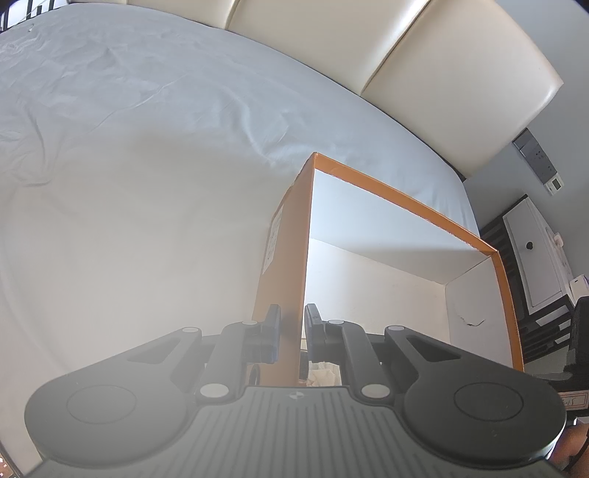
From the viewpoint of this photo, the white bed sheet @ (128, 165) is 26.6 centimeters away.
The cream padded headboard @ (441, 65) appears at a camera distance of 53.4 centimeters.
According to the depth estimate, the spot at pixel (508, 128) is 57.3 centimeters from the camera.
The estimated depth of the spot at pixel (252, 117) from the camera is 40.8 centimeters.
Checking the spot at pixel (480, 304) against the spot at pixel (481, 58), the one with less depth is the spot at pixel (480, 304).
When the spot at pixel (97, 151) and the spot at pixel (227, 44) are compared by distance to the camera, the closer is the spot at pixel (97, 151).
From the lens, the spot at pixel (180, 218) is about 26.5 centimeters away.
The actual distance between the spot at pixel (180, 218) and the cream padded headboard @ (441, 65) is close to 72.7 centimeters.
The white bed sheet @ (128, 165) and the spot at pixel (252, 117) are 22.2 centimeters apart.
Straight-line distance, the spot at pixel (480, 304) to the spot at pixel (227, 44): 77.4 centimeters.
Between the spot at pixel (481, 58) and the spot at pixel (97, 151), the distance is 85.2 centimeters.
